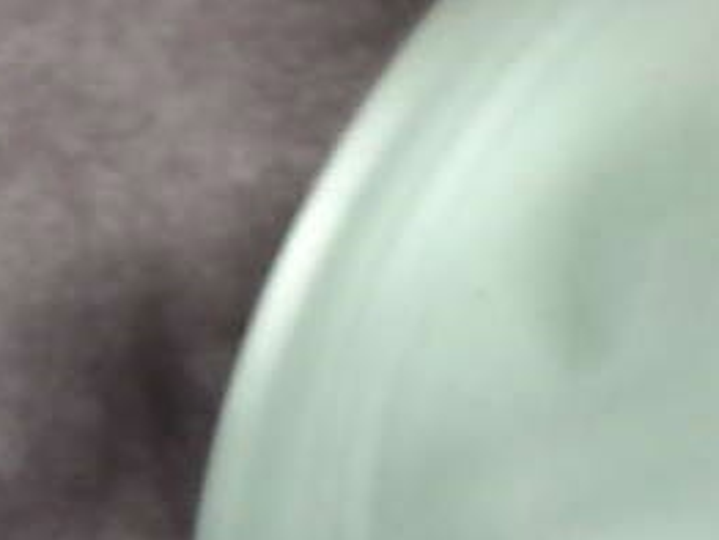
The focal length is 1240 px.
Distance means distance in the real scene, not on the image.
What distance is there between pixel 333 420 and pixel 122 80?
42 mm

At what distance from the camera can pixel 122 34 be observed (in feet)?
0.398

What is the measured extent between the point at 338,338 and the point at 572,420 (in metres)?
0.033

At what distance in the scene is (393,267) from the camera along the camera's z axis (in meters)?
0.127

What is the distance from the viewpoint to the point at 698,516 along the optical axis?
15.0cm

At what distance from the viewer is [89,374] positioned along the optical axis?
5.19 inches

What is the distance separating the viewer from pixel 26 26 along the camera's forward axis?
11.9cm

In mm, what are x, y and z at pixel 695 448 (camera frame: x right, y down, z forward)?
(40, 21, 147)

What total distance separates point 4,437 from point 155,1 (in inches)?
1.90

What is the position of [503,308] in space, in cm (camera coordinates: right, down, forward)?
(1.6, 0.4, 13.6)

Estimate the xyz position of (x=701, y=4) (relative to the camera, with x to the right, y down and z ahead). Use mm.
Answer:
(34, -27, 124)

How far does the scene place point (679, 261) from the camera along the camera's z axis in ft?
0.451

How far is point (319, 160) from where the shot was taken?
0.129m

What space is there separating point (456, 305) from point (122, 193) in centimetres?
3.8

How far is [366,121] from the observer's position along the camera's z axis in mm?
101

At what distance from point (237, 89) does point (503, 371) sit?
0.043 metres

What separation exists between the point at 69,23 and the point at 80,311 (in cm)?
2.9

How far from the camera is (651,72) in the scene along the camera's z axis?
0.126 m
